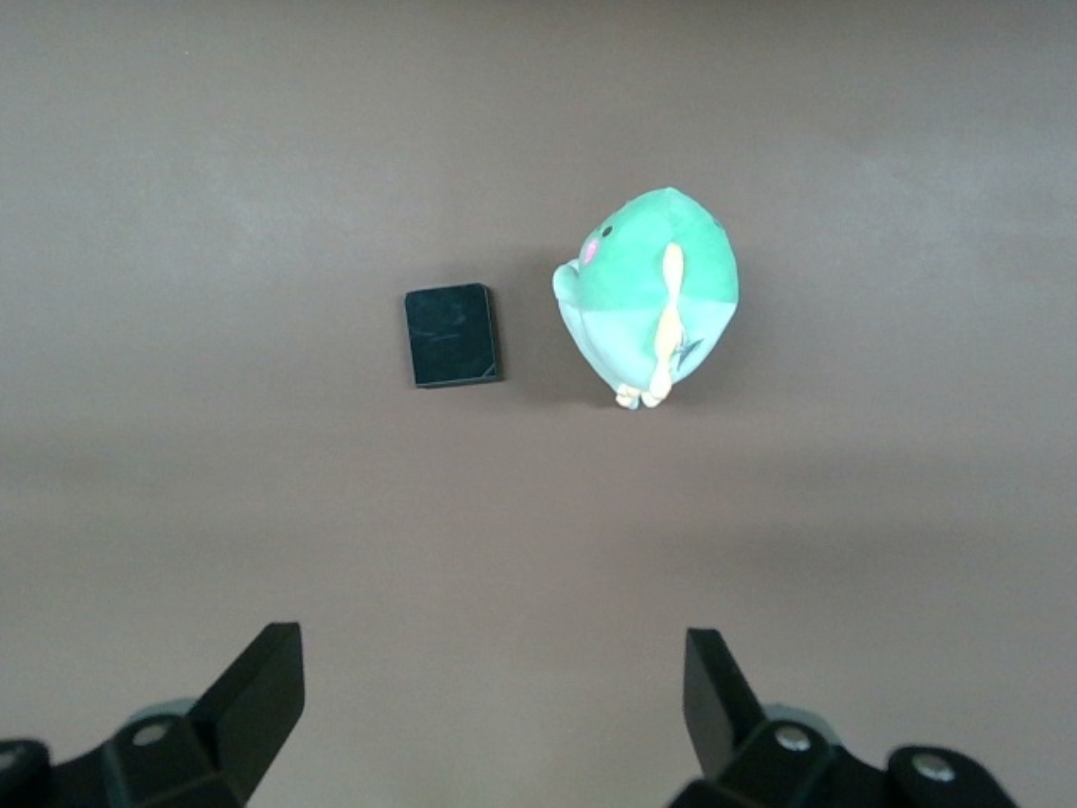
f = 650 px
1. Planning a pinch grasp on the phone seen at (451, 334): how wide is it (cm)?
Probably around 7.6 cm.
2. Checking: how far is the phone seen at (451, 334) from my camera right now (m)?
0.560 m from the camera.
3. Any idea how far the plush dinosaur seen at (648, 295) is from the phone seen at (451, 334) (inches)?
~8.7 in
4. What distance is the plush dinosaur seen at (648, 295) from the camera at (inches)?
I'd say 15.3 in.
